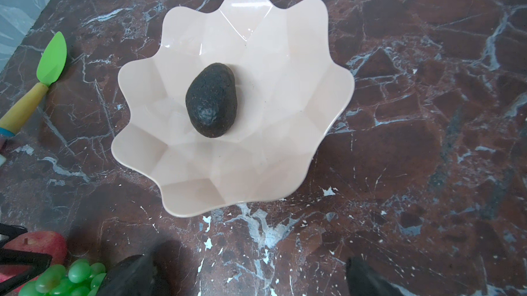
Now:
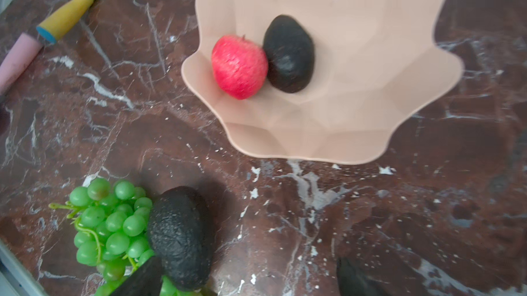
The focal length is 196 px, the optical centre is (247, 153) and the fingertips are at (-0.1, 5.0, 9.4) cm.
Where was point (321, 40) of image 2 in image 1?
[249, 75]
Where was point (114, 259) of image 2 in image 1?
out of view
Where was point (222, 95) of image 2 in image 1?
[160, 157]
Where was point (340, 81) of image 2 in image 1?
[270, 109]
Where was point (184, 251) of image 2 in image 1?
out of view
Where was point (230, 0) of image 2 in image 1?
[153, 68]
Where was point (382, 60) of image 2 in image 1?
[299, 84]
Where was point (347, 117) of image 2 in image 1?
[279, 146]
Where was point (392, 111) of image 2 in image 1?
[314, 131]
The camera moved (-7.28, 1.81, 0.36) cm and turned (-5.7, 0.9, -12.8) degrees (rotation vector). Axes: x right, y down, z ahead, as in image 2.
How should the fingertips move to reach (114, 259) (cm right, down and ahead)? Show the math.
In image 1: out of view, so can't triangulate
Depth by eye ~ 19.3 cm
Right of the camera ~ -13.2 cm
Down from the camera ~ 9.8 cm
Offset = (right, down, depth) - fingertips = (-13.2, 9.8, 19.3) - (-0.1, 5.0, 9.4) = (-13.1, 4.8, 9.9) cm
If I closed now, would that point be between the fingertips? no
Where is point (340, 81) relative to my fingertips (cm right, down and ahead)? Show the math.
In image 1: (270, 109)
Lens distortion: small
Without the rotation = (270, 109) rotated by (5.7, -0.9, 12.8) degrees = (279, 94)
Disparity in x = 279 - 340 = -61 px
Pixels from centre = 279 - 247 = 32 px
Depth = (focal length * move right - pixels from centre * move ahead) / disparity = (196 * (-7.28) - 32 * 0.36) / (-61) = (-1426.88 - 11.52) / (-61) = -1438.4 / (-61) = 23.6 cm
Right of the camera ~ 11.3 cm
Down from the camera ~ -8.2 cm
Offset = (right, down, depth) - fingertips = (11.3, -8.2, 23.6) - (-0.1, 5.0, 9.4) = (11.4, -13.2, 14.2) cm
If I closed now, would that point be between the fingertips? no
